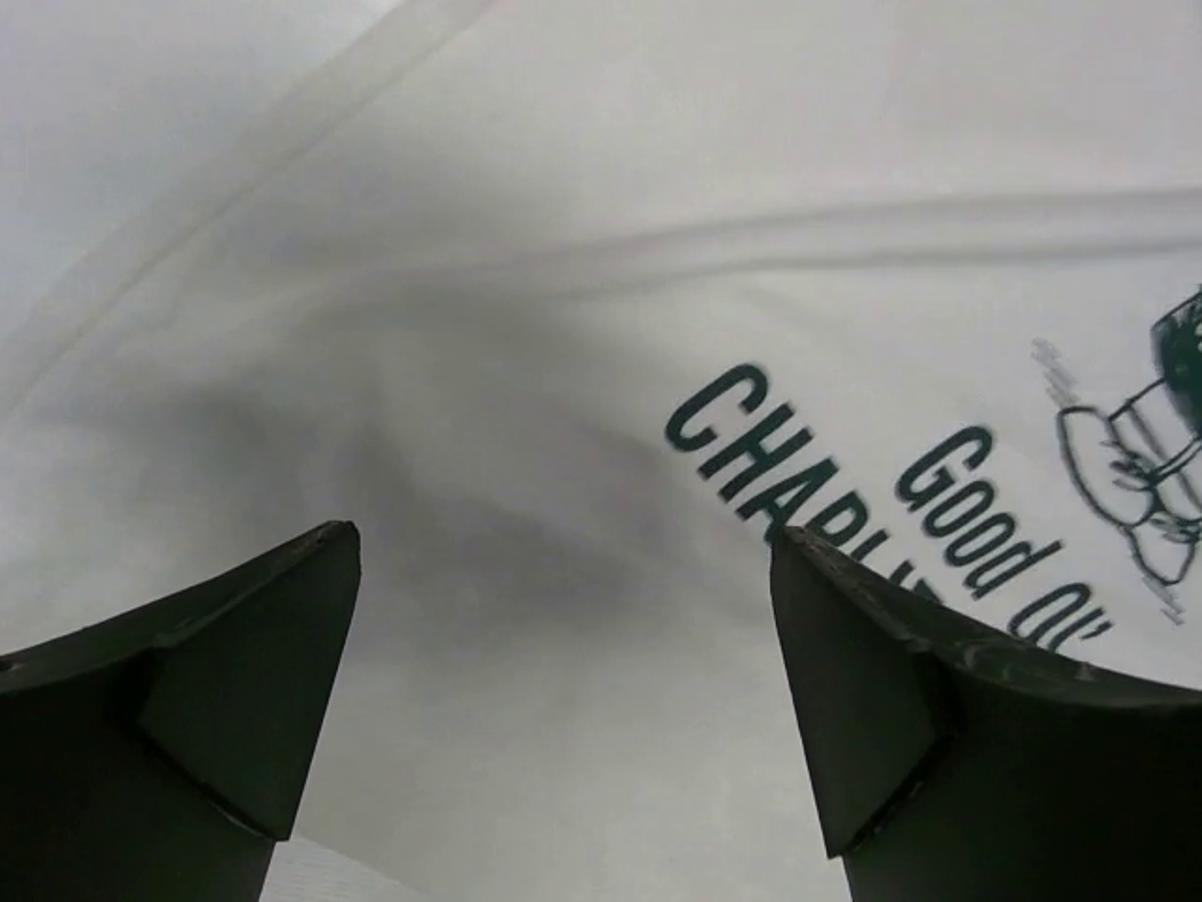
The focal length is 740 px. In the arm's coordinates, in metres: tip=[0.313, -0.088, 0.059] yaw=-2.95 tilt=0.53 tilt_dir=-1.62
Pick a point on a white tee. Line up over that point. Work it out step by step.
White tee: pixel (570, 295)
Where the gripper would land: (542, 456)
Gap right in the picture: about 0.008 m
Gap up in the picture: about 0.042 m
Picture right, in the arm's axes = (cos(yaw), sin(yaw)) = (cos(-2.95), sin(-2.95)) = (-0.982, -0.190)
Picture up, in the arm's axes = (-sin(yaw), cos(yaw)) = (0.190, -0.982)
Move = gap right * picture right + gap up * picture up = 0.008 * (-0.982, -0.190) + 0.042 * (0.190, -0.982) = (0.000, -0.043) m
Goal = tip + move = (0.313, -0.088) + (0.000, -0.043) = (0.313, -0.131) m
Length of the move = sqrt(0.000^2 + (-0.043)^2) = 0.043 m
Lined up before the move (within 0.02 m)? 0.043 >= 0.02, so no
